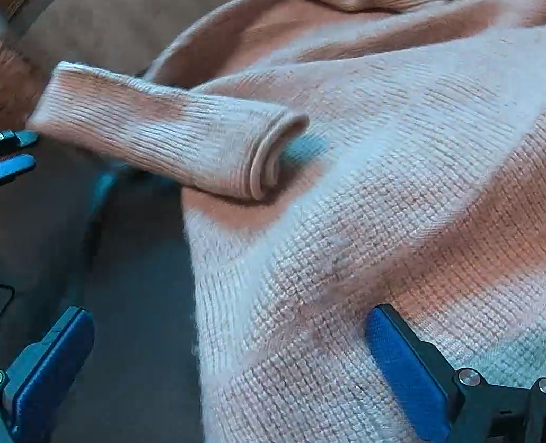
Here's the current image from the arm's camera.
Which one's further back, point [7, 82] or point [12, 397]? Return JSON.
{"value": "point [7, 82]"}

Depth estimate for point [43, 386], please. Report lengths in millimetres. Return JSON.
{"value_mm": 62}

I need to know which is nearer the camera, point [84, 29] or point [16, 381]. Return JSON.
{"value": "point [16, 381]"}

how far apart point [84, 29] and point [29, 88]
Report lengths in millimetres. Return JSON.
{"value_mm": 182}

